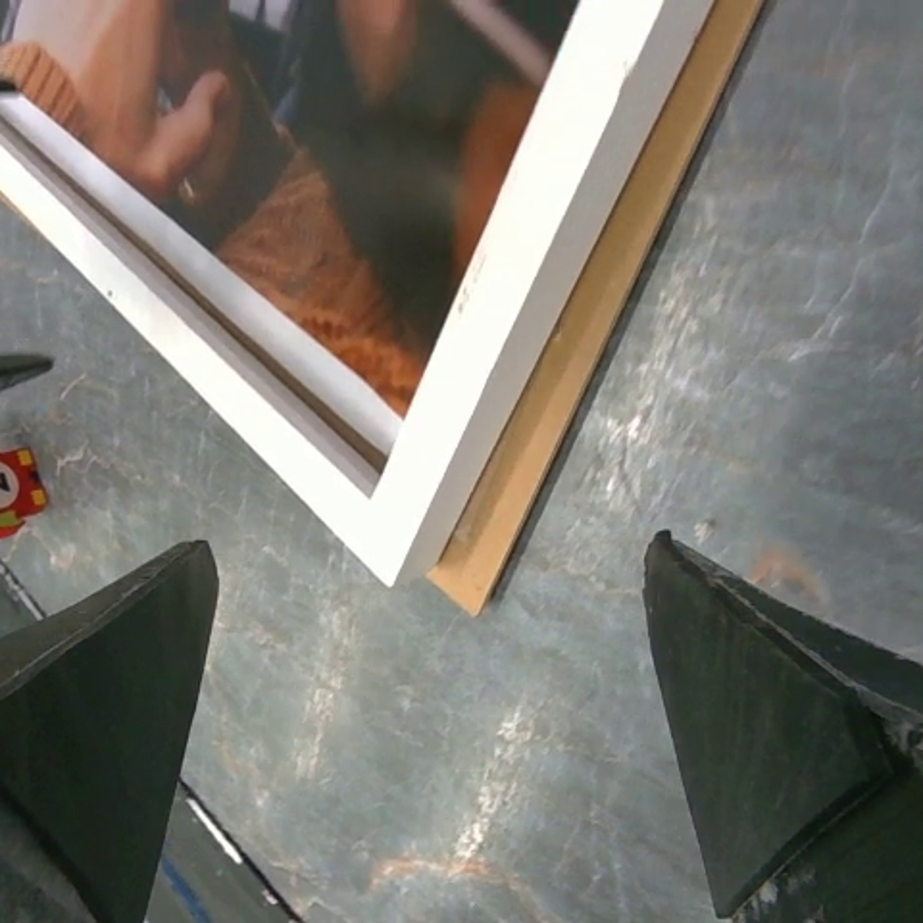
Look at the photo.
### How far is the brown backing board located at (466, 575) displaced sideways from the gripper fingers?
Probably 1.1 cm to the right.

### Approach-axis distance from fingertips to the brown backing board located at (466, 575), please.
Roughly 6.0 cm.

